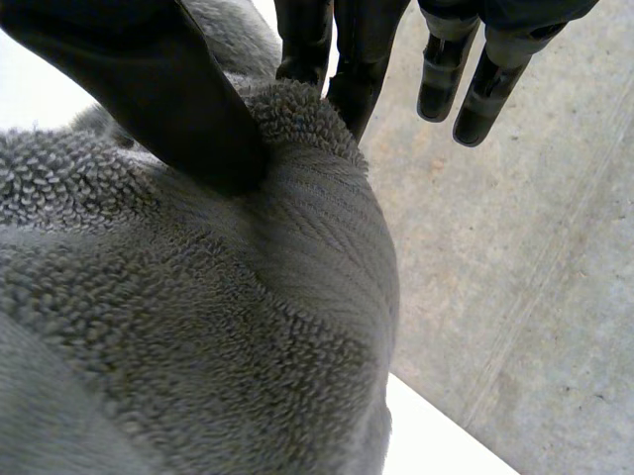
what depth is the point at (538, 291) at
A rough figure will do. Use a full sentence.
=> Along the camera's viewing axis, the point at (538, 291) is 613 millimeters out.
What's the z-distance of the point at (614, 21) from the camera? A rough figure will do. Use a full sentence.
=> Looking through the camera, the point at (614, 21) is about 591 millimeters away.
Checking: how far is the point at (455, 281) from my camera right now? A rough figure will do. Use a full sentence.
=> In camera coordinates, the point at (455, 281) has a depth of 707 millimeters.
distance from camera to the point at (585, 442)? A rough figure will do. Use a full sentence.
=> Measured from the camera, the point at (585, 442) is 546 millimeters away.
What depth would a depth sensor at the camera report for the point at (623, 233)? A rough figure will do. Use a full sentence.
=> In camera coordinates, the point at (623, 233) has a depth of 551 millimeters.
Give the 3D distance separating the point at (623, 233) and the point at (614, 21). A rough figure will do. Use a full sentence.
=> The vector from the point at (623, 233) to the point at (614, 21) has a length of 326 millimeters.
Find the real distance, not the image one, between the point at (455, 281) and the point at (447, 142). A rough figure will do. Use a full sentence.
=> The estimated distance from the point at (447, 142) to the point at (455, 281) is 267 millimeters.
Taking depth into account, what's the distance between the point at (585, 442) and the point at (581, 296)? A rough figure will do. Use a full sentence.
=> Between the point at (585, 442) and the point at (581, 296), the distance is 205 millimeters.
